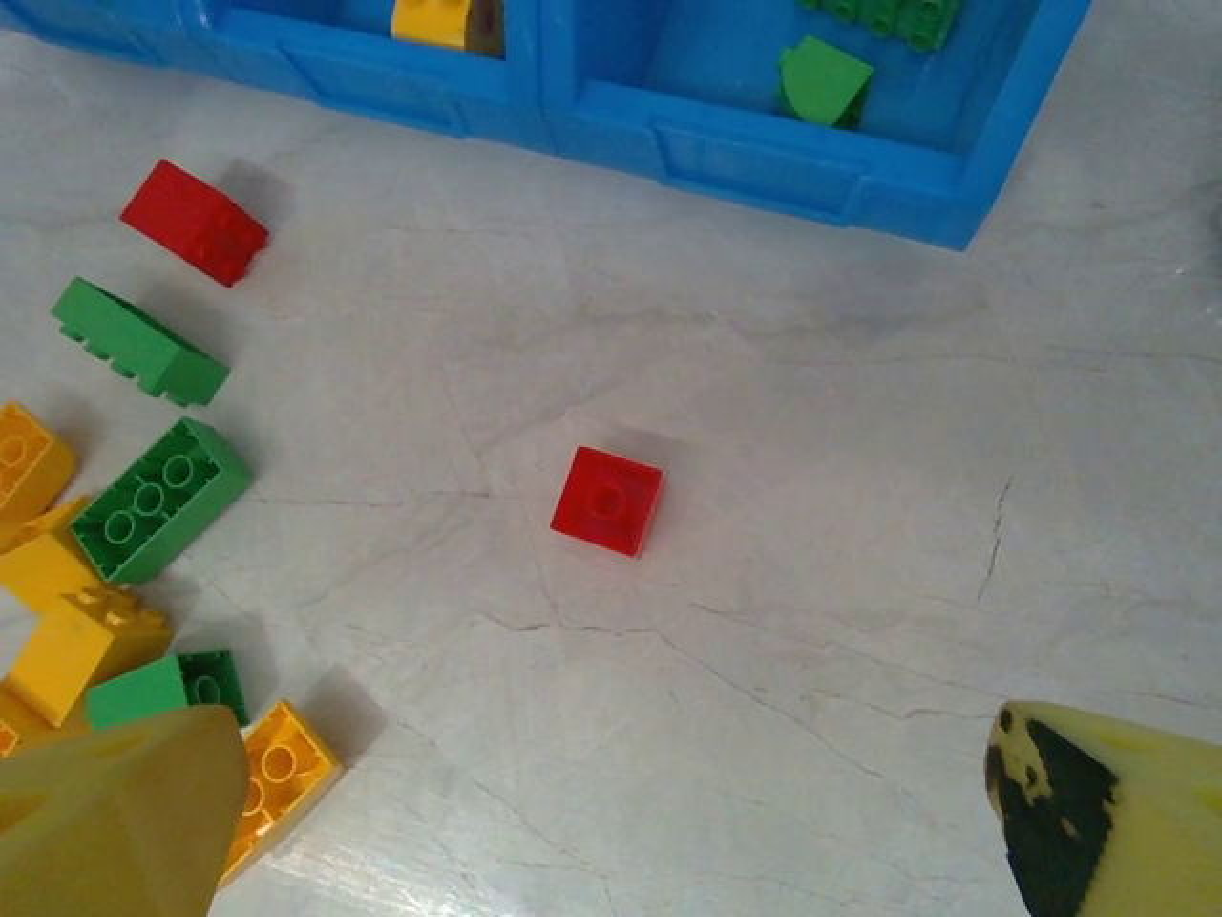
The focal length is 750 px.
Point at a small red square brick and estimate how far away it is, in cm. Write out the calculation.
Location: (608, 501)
Edges: (593, 544), (623, 459)
Span in the image = √((623 − 593)² + (544 − 459)²) = 90 px
Physical span ≈ 3.2 cm
Distance = focal length × physical span / span in the image = 750 × 3.2 / 90 = 26.7 cm
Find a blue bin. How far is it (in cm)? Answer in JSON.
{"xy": [694, 65], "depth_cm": 31.1}
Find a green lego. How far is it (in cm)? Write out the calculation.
Location: (117, 333)
Edges: (61, 296), (211, 397)
Span in the image = √((211 − 61)² + (397 − 296)²) = 181 px
Physical span ≈ 7.2 cm
Distance = focal length × physical span / span in the image = 750 × 7.2 / 181 = 29.8 cm
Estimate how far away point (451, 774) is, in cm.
27.6
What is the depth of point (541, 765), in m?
0.271
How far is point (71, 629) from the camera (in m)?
0.278
